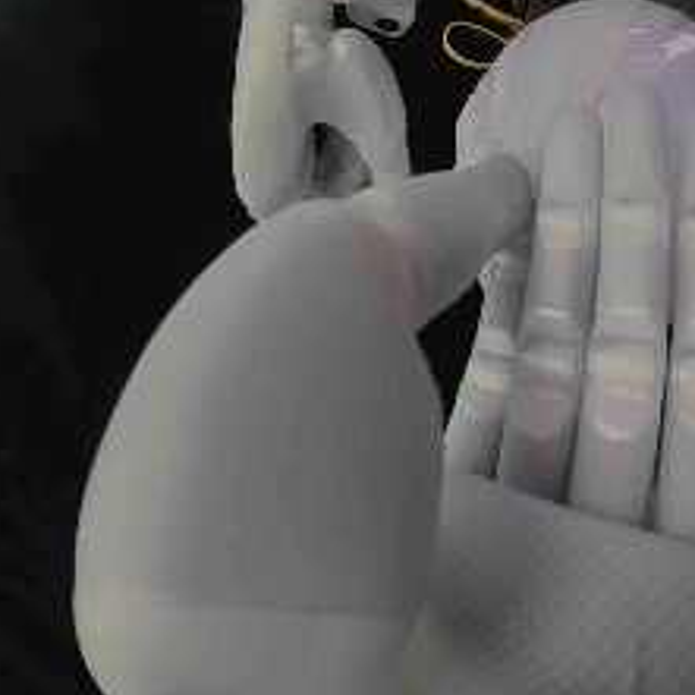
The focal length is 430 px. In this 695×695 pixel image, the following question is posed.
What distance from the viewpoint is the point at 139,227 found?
2.576 ft

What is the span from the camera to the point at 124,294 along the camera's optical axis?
76.9cm

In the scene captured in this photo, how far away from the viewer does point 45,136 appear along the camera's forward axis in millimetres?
803

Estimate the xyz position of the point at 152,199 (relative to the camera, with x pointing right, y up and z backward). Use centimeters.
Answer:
(-39.6, 22.5, -79.2)

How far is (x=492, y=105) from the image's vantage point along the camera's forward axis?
20.1 cm

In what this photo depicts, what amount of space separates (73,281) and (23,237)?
167 millimetres

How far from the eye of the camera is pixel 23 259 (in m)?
0.760

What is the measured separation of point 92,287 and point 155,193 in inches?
7.66

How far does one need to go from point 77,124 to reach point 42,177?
0.400ft

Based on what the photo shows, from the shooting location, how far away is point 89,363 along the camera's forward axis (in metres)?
0.745

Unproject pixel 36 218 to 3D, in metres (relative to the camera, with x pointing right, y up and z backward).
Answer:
(-0.676, 0.195, -0.775)

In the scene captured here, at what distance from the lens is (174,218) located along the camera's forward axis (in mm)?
790

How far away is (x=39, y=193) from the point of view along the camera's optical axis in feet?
2.572

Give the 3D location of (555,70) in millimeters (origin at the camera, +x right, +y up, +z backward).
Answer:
(92, 99, -159)

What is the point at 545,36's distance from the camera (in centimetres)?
16.9

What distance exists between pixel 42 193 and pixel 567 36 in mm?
1005

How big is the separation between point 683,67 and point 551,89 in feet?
0.196
